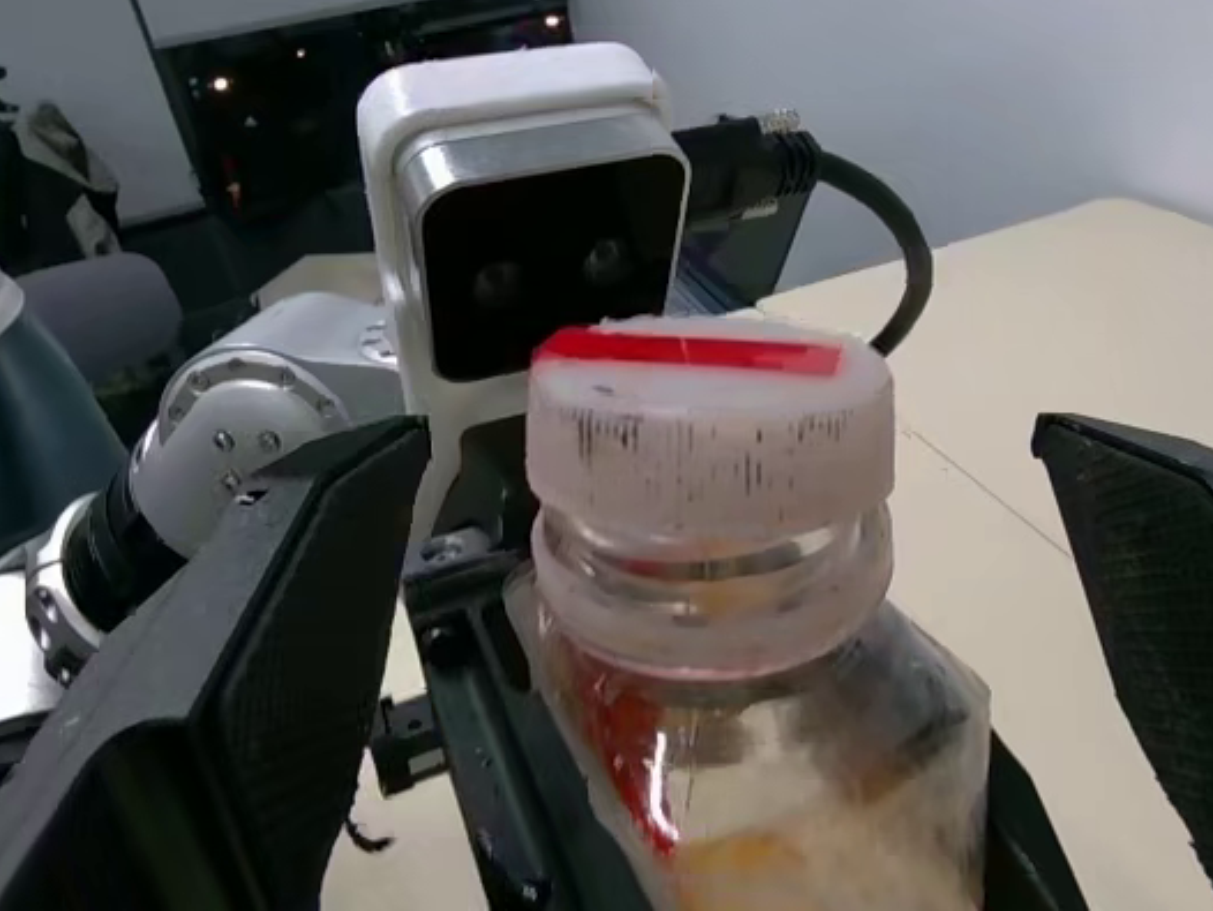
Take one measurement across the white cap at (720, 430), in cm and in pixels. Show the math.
Physical size: about 3.6 cm
Edge pixels: (529, 430), (893, 430)
Apparent size = 893 - 529 = 364 px
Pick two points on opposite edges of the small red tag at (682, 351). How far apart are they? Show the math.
Physical size: about 3.2 cm
Edge pixels: (543, 343), (840, 360)
Apparent size = sqrt((840 - 543)^2 + (360 - 343)^2) = 297 px
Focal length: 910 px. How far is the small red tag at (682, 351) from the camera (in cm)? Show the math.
Distance from the camera = focal length * physical size / apparent size = 910 * 3.2 / 297 = 9.8 cm
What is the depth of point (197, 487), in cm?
22.7
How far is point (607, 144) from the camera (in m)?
0.13
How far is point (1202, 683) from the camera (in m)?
0.07
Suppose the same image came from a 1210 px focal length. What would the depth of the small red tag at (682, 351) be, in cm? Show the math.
Distance from the camera = focal length * physical size / apparent size = 1210 * 3.2 / 297 = 13.0 cm
